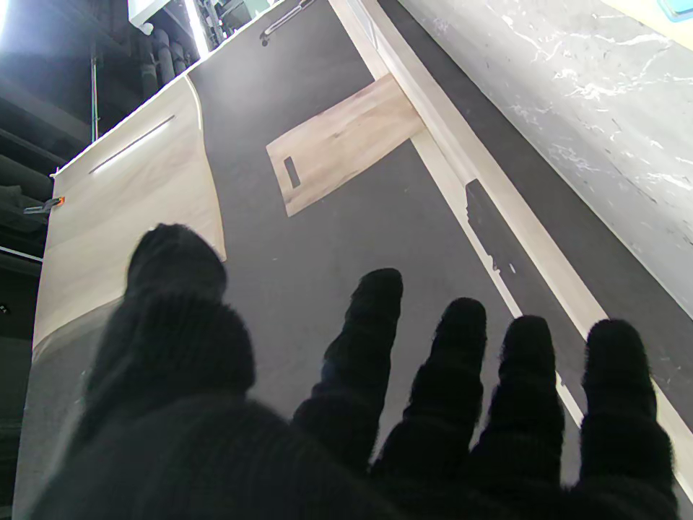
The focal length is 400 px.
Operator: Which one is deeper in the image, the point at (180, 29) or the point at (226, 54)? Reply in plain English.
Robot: Farther: the point at (180, 29)
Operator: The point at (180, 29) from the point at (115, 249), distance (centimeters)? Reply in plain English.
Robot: Looks like 284.2 centimetres.
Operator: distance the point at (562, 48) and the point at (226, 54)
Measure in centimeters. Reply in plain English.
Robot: Around 92.7 centimetres, point to point.
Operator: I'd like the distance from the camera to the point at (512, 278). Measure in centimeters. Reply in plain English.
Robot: Looks like 51.8 centimetres.
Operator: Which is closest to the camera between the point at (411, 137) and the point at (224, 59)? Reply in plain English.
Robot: The point at (411, 137), it seems.
